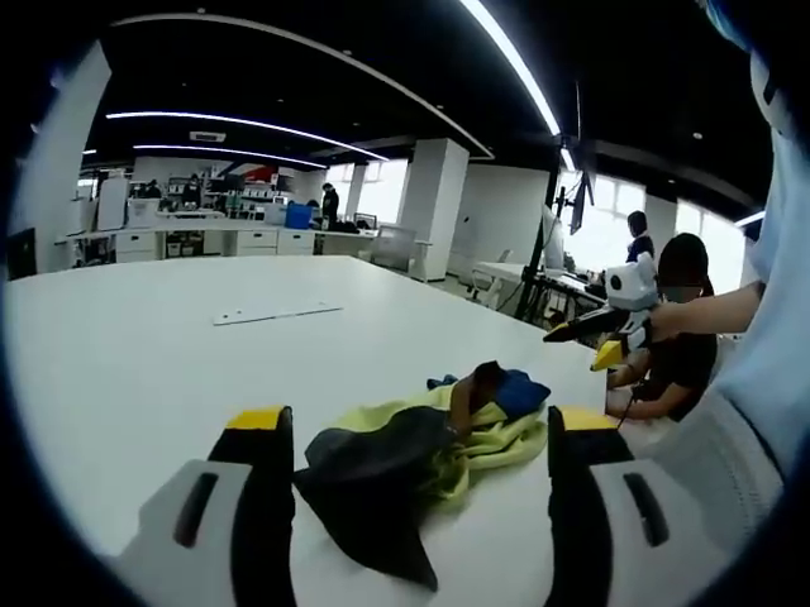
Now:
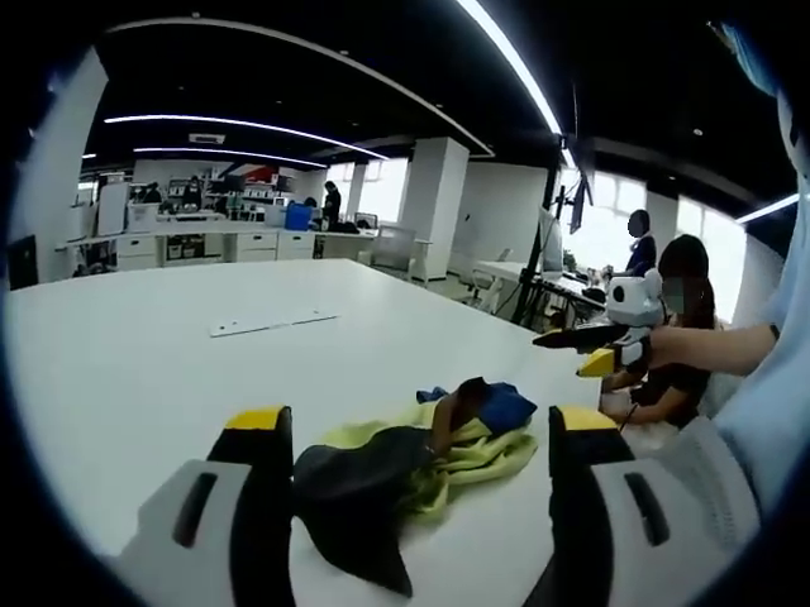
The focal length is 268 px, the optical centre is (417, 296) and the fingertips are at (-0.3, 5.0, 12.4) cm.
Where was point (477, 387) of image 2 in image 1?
[492, 372]
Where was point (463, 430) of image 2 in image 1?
[481, 414]
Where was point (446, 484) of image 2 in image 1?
[466, 469]
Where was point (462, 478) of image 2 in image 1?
[482, 463]
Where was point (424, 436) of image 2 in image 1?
[444, 419]
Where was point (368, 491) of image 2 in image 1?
[390, 473]
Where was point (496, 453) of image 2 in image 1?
[513, 437]
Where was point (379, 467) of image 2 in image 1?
[401, 449]
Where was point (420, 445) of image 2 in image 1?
[441, 426]
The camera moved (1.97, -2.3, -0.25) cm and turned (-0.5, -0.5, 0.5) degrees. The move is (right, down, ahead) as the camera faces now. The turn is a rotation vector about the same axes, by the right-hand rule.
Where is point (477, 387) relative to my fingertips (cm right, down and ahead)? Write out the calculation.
In image 1: (492, 372)
Lens distortion: small
With the camera's turn undone = (492, 372) rotated by (0.5, 0.5, -0.5) degrees = (495, 369)
Parallax in x = 495 − 477 = 18 px
Pixels from centre = 495 − 417 = 78 px
Depth = (focal length × move right − pixels from centre × move ahead) / parallax = (268 × 1.97 − 78 × (-0.25)) / 18 = (527.96 − (-19.5)) / 18 = 547.46 / 18 = 30.4 cm
Right of the camera ≈ 7.2 cm
Down from the camera ≈ 10.9 cm
Offset = (right, down, depth) − fingertips = (7.2, 10.9, 30.4) − (-0.3, 5.0, 12.4) = (7.5, 5.9, 18.0) cm
Between the fingers? no
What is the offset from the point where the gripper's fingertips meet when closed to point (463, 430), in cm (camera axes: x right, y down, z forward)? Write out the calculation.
In image 1: (481, 414)
Lens distortion: small
With the camera's turn undone = (481, 414) rotated by (0.5, 0.5, -0.5) degrees = (484, 411)
Parallax in x = 484 − 463 = 21 px
Pixels from centre = 484 − 417 = 67 px
Depth = (focal length × move right − pixels from centre × move ahead) / parallax = (268 × 1.97 − 67 × (-0.25)) / 21 = (527.96 − (-16.75)) / 21 = 544.71 / 21 = 25.9 cm
Right of the camera ≈ 5.0 cm
Down from the camera ≈ 14.3 cm
Offset = (right, down, depth) − fingertips = (5.0, 14.3, 25.9) − (-0.3, 5.0, 12.4) = (5.3, 9.3, 13.5) cm
Between the fingers? no
